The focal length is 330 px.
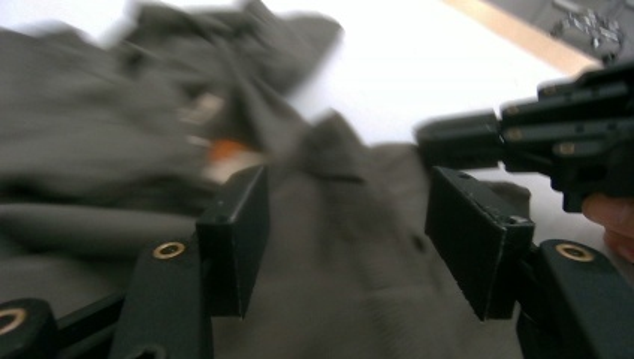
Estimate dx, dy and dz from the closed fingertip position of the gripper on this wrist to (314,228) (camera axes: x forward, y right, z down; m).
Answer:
(0.049, -0.011, 0.016)

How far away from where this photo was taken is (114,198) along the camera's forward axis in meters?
0.149

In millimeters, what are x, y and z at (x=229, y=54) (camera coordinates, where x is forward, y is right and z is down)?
(225, -61, -87)

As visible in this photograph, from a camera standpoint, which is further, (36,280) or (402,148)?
(402,148)

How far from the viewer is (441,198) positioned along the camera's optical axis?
9.5cm

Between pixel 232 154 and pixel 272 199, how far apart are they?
39 millimetres

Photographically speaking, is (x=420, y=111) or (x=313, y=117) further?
(x=420, y=111)

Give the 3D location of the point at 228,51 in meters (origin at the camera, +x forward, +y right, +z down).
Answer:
(0.227, -0.063, -0.090)

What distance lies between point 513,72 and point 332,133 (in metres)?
0.225

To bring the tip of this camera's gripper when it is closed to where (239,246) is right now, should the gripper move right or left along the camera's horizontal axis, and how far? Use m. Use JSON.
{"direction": "left", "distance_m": 0.027}

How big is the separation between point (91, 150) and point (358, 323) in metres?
0.147

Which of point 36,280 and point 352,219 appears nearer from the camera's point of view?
point 36,280

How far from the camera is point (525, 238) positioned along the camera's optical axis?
0.225 ft

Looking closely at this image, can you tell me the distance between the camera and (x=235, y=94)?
8.13 inches

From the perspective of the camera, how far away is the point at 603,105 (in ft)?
0.493

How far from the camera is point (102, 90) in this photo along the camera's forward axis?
181mm

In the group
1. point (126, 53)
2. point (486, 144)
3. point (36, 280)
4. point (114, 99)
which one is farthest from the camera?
point (126, 53)

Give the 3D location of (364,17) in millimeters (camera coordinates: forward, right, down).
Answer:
(322, 46, -162)

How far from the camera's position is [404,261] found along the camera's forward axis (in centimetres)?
14.9

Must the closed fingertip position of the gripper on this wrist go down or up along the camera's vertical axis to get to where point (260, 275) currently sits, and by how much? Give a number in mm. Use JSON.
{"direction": "down", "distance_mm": 33}

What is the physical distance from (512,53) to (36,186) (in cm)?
39.2

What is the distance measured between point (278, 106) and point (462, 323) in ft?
0.507

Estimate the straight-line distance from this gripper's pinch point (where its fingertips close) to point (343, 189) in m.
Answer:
0.059

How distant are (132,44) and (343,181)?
0.584 ft

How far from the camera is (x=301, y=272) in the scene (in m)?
0.142

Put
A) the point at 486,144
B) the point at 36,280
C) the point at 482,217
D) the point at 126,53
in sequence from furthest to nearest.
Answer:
the point at 126,53 > the point at 486,144 > the point at 36,280 > the point at 482,217

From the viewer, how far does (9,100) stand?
17.0 cm
